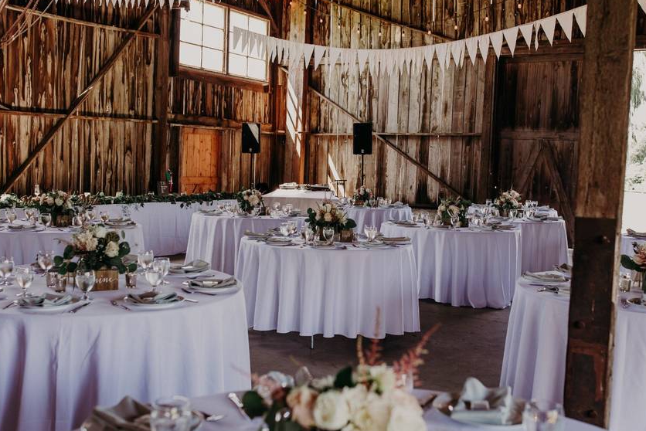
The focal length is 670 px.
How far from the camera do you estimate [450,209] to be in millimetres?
7023

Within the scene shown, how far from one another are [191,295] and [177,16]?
9.89m

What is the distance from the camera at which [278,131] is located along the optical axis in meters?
14.9

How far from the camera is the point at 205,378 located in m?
3.23

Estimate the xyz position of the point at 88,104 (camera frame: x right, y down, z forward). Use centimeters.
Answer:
(-390, -184, 1117)

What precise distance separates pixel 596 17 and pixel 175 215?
26.8 ft

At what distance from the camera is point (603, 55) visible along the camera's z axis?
2348mm

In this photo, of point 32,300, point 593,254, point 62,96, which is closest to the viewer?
point 593,254

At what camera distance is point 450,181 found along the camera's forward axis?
43.8ft

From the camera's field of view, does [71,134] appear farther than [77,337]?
Yes

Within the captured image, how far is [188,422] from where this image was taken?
1536mm

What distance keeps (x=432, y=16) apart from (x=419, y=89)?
1.43 metres

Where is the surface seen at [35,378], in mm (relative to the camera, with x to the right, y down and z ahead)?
(-1200, 678, 2807)

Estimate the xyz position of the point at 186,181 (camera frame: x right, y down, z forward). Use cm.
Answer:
(-265, -67, 1305)

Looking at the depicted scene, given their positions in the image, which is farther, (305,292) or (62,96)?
(62,96)

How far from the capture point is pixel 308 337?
579cm

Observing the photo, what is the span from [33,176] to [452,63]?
7.99 meters

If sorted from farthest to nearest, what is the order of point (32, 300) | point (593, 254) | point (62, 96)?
point (62, 96) → point (32, 300) → point (593, 254)

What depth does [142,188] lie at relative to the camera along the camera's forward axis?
12264 millimetres

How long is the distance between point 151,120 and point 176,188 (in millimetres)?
1300

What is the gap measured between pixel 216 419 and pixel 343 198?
9.02 meters

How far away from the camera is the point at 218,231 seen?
7.57m

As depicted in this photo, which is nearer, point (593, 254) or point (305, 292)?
point (593, 254)
